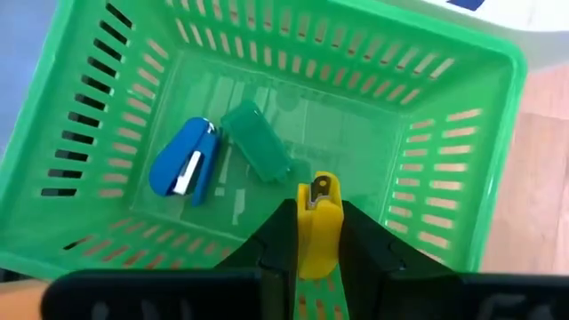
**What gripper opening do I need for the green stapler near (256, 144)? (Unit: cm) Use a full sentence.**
Measured across, the green stapler near (256, 144) comes to 1.7 cm.

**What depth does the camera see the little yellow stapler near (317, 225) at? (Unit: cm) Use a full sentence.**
From the viewpoint of this photo, the little yellow stapler near (317, 225) is 8.8 cm away.

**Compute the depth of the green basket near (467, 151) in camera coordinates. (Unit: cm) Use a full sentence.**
Seen from the camera, the green basket near (467, 151) lies at a depth of 10.2 cm.

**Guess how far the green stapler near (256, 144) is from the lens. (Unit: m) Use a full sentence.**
The estimated depth of the green stapler near (256, 144) from the camera is 0.131 m.

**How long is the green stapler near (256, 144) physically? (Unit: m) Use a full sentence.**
End to end, the green stapler near (256, 144) spans about 0.039 m.

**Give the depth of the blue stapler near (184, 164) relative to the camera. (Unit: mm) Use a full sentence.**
Relative to the camera, the blue stapler near (184, 164) sits at a depth of 126 mm.

